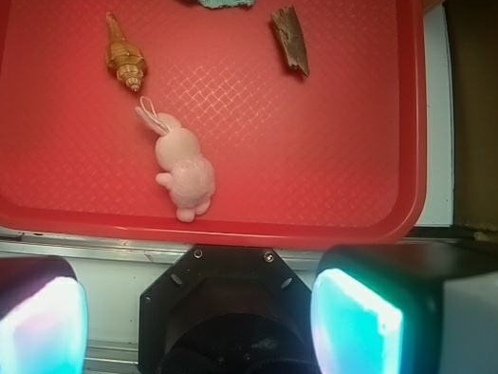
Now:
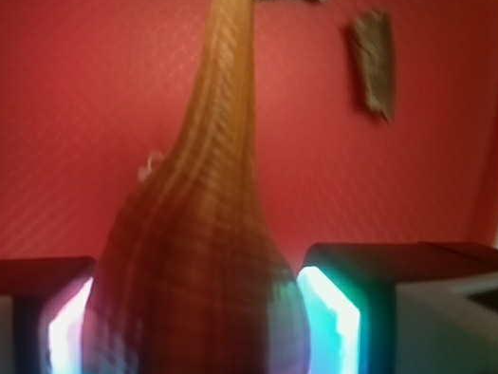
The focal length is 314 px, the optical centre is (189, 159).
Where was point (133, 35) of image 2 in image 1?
[133, 36]
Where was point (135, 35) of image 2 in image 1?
[134, 36]
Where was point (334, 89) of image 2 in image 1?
[267, 60]
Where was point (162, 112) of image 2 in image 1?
[153, 81]
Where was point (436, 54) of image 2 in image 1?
[338, 32]
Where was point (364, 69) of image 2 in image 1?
[282, 42]
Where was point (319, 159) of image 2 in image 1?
[264, 108]
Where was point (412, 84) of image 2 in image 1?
[323, 53]
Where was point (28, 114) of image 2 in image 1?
[66, 88]
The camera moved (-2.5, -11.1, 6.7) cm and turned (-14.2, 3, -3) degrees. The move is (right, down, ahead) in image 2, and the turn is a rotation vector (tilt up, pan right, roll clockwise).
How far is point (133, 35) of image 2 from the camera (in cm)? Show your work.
In image 1: (133, 36)
Lens distortion: small
With the camera's turn undone = (133, 36) rotated by (14.2, -3, 3) degrees = (116, -72)
Disparity in y = -72 − 35 = -107 px
Pixels from centre = -72 − 159 = -231 px
Depth = (focal length × move down − pixels from centre × move ahead) ÷ disparity = (314 × (-11.1) − (-231) × 6.7) ÷ (-107) = (-3485.4 − (-1547.7)) ÷ (-107) = -1937.7 ÷ (-107) = 18.1 cm
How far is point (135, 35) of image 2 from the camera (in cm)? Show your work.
In image 1: (134, 36)
Lens distortion: small
With the camera's turn undone = (134, 36) rotated by (14.2, -3, 3) degrees = (117, -72)
Disparity in y = -72 − 35 = -107 px
Pixels from centre = -72 − 159 = -231 px
Depth = (focal length × move down − pixels from centre × move ahead) ÷ disparity = (314 × (-11.1) − (-231) × 6.7) ÷ (-107) = (-3485.4 − (-1547.7)) ÷ (-107) = -1937.7 ÷ (-107) = 18.1 cm
